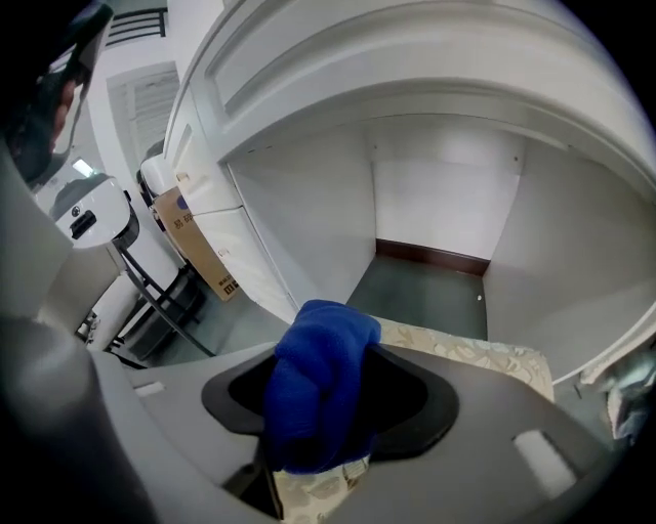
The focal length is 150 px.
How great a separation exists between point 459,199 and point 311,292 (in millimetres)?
656

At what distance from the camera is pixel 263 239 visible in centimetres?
27.1

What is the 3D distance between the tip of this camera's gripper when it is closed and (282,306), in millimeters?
382

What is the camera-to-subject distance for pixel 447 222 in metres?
0.556

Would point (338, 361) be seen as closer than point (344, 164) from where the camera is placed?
Yes

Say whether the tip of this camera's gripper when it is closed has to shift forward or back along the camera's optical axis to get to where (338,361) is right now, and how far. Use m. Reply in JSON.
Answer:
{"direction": "back", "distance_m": 0.029}

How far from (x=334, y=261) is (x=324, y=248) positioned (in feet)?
0.278

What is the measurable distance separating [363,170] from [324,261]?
0.386 metres

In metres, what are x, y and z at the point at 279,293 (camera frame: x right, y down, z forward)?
(-0.124, 0.069, 0.378)

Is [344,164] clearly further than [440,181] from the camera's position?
No

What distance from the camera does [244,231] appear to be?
0.858 feet

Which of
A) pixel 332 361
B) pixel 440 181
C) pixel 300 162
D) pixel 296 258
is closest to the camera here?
pixel 332 361

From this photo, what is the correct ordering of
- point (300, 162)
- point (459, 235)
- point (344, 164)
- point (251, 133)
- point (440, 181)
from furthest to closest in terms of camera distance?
point (459, 235) > point (440, 181) > point (344, 164) > point (300, 162) > point (251, 133)

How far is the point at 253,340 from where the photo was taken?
23.95 inches

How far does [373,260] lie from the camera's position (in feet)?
2.793

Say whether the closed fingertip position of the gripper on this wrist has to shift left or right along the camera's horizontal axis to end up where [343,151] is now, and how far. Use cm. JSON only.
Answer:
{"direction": "right", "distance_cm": 5.2}

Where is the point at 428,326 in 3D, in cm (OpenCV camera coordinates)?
(38.7, 23.6, 51.3)

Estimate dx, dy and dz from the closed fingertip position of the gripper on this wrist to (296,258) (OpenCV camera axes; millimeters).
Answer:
(-67, -71, 250)

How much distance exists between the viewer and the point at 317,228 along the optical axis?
0.391 metres

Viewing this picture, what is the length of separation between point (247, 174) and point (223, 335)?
0.777m

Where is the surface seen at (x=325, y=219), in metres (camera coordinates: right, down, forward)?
(-0.008, -0.127, 0.411)

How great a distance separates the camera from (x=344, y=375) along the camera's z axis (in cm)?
7.6

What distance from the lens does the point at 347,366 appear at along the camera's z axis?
78 mm

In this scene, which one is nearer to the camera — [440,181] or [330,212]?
[330,212]

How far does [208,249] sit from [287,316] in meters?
0.590

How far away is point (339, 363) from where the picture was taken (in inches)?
3.05

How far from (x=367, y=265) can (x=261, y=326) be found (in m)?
0.607
